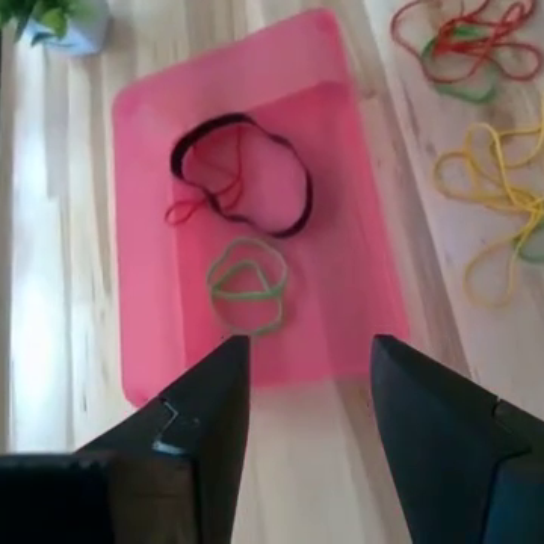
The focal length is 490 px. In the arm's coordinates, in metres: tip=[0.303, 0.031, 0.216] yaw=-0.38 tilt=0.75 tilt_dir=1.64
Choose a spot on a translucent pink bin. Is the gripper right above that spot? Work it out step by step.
Translucent pink bin: at (277, 76)
Where the gripper would land: (427, 410)
Offset right in the image ≈ -0.091 m
Offset up in the image ≈ 0.263 m
Image right, in the arm's axes = (cos(yaw), sin(yaw)) = (cos(-0.38), sin(-0.38)) = (0.929, -0.371)
Image up, in the arm's axes = (-sin(yaw), cos(yaw)) = (0.371, 0.929)
Move = offset right × image right + offset up × image up = -0.091 × (0.929, -0.371) + 0.263 × (0.371, 0.929) = (0.013, 0.278) m
Goal = tip + move = (0.303, 0.031) + (0.013, 0.278) = (0.316, 0.309) m
Distance to move = √(0.013² + 0.278²) = 0.278 m
Lined up (within 0.02 m)? 0.278 ≥ 0.02, so no
